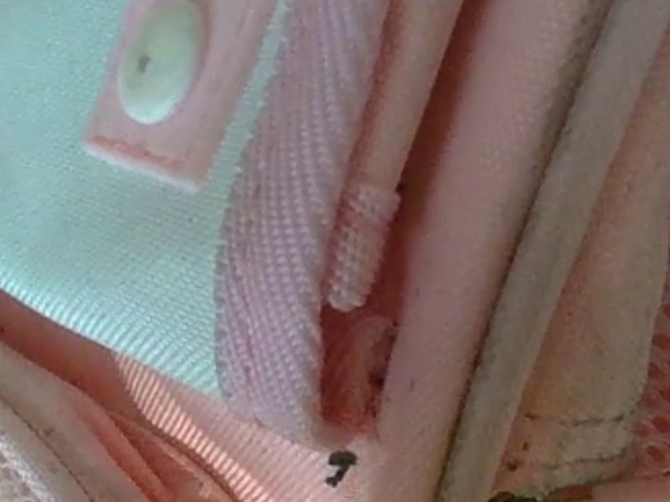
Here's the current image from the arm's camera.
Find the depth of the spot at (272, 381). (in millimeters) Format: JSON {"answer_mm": 82}
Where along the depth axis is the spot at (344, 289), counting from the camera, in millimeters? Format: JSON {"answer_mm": 80}
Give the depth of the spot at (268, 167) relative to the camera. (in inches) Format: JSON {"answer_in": 3.2}
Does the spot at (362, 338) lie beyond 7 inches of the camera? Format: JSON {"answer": false}
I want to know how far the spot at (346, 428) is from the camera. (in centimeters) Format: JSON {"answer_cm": 8.4}
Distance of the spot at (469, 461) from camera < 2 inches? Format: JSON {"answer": false}
